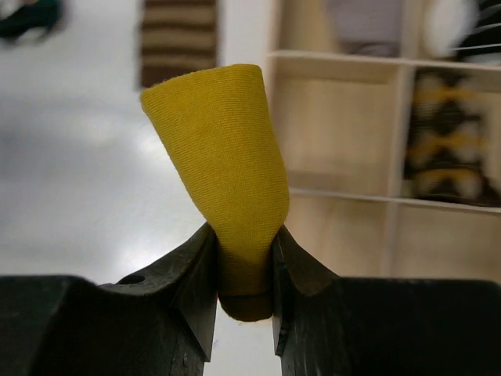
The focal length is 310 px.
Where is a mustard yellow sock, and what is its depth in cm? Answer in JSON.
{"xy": [224, 149], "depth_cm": 11.0}
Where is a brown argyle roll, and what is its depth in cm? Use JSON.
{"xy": [450, 133], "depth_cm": 23.1}
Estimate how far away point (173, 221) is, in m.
0.30
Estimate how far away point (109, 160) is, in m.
0.31
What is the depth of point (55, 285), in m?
0.03
